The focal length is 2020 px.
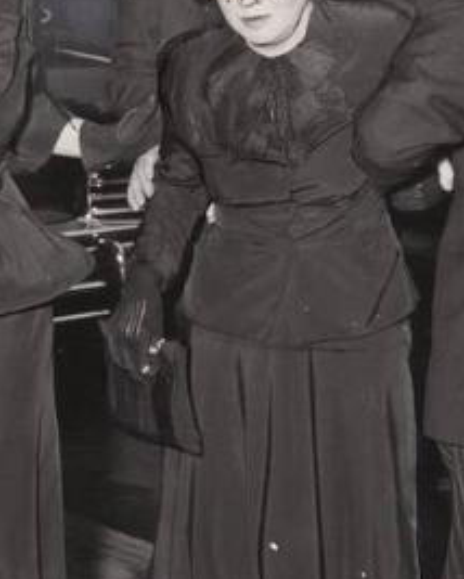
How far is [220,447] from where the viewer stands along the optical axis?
389cm

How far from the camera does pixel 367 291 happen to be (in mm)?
3862

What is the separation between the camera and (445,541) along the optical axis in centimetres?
603

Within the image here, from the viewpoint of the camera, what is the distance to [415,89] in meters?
3.39

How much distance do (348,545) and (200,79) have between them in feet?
3.09

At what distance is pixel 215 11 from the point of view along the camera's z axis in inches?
154

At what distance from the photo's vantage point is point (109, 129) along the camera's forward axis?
4.30 metres

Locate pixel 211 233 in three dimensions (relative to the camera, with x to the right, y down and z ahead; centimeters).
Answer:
(-4, -11, 396)

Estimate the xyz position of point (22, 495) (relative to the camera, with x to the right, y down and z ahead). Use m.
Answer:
(-0.43, 0.42, 4.14)

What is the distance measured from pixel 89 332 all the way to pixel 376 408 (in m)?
4.99

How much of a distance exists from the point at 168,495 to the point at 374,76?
92cm

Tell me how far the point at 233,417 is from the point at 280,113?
0.59m

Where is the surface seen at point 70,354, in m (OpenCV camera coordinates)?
(-0.70, 0.28, 8.68)

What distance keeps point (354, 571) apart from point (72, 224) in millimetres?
3237

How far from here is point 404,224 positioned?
24.8 feet

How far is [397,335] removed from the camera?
13.0 feet

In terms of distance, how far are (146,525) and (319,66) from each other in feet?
9.56

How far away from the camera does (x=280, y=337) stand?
12.6 ft
